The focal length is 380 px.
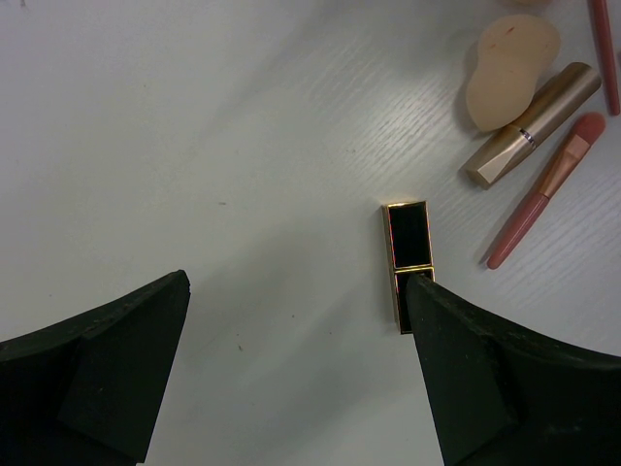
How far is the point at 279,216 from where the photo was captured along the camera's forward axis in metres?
0.24

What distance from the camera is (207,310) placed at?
245mm

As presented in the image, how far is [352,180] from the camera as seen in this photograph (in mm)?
231

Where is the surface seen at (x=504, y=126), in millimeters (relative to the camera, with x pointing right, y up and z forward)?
(105, 59, 208)

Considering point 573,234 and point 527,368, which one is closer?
point 527,368

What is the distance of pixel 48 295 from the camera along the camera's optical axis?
253 mm

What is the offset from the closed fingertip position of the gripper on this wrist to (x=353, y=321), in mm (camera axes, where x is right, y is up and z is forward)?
(31, -37, 89)

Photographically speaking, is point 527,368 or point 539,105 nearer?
point 527,368

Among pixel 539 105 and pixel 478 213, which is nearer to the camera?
pixel 539 105

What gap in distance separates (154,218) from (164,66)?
0.10 meters

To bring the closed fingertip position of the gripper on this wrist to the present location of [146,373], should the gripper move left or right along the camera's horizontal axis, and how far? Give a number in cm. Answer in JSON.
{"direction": "left", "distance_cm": 4.3}

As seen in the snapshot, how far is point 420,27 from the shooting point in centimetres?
22.0

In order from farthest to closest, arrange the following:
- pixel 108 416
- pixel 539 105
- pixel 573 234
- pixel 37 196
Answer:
pixel 37 196 > pixel 573 234 > pixel 539 105 > pixel 108 416

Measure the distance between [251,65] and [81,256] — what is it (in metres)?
0.17

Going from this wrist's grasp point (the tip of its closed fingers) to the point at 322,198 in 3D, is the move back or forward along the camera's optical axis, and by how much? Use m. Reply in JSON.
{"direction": "forward", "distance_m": 0.084}

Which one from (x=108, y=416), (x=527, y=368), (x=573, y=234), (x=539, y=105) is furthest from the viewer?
(x=573, y=234)

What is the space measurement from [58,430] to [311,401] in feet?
0.62

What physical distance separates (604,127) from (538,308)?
0.11 m

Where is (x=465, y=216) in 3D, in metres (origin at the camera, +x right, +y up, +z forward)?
(0.090, 0.010, 0.227)

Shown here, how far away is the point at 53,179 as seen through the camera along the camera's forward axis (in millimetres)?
245

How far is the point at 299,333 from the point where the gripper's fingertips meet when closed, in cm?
10.3

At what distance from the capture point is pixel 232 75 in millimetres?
231

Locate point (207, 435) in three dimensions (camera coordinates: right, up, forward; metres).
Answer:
(-0.072, -0.135, 0.253)

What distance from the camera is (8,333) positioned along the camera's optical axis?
0.844 feet

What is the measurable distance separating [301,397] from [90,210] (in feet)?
0.60

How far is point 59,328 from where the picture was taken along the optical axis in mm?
89

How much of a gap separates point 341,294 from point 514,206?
11.6cm
